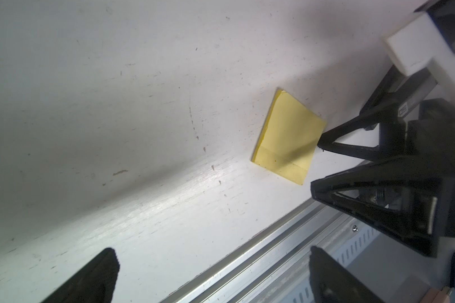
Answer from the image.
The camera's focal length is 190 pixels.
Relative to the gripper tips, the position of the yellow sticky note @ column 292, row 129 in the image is higher.
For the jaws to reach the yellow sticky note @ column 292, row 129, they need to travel 3.3 inches to the right, 0.5 inches up and 5.4 inches forward.
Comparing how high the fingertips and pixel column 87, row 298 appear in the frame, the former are higher.
